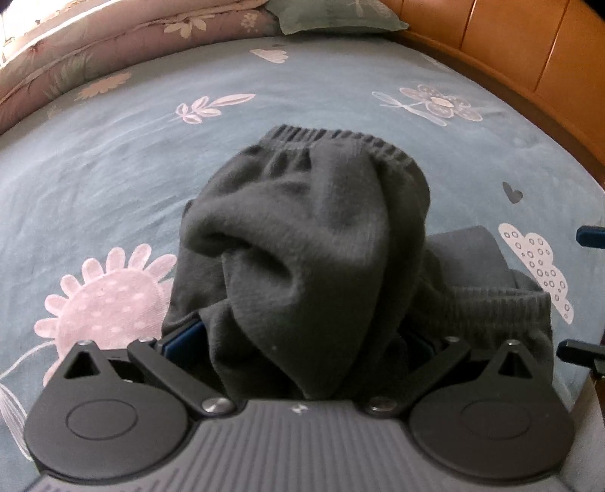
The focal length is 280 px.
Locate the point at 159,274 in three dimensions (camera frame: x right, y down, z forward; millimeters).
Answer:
(-103, 14, 190)

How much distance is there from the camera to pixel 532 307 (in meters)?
0.110

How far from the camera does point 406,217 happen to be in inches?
3.49

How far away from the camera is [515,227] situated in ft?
0.798

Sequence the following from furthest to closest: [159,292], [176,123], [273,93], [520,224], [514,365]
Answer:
[273,93]
[176,123]
[520,224]
[159,292]
[514,365]

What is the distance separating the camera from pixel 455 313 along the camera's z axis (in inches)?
4.85

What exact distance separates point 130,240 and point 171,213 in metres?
0.043

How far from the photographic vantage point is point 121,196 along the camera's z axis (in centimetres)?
23.6

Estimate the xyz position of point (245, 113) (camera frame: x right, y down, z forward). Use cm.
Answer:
(-6.9, -18.3, 32.7)

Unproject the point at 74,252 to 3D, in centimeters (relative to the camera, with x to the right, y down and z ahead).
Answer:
(-20.2, -0.3, 19.5)

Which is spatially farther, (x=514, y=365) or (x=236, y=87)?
(x=236, y=87)

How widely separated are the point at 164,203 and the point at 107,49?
0.664 m

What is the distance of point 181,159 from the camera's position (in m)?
0.268

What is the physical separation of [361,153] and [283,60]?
0.526 metres

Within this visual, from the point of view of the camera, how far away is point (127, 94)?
393 mm

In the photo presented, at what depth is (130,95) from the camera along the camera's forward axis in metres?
0.386

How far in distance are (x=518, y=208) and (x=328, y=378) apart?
325 millimetres

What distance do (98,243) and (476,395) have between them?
10.66 inches

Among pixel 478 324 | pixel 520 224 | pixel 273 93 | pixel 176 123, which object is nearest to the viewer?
pixel 478 324

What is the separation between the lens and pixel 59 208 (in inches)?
8.76

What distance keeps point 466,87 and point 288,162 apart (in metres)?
0.681

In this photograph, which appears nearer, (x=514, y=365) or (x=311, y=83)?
(x=514, y=365)

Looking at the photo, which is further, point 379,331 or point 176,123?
point 176,123
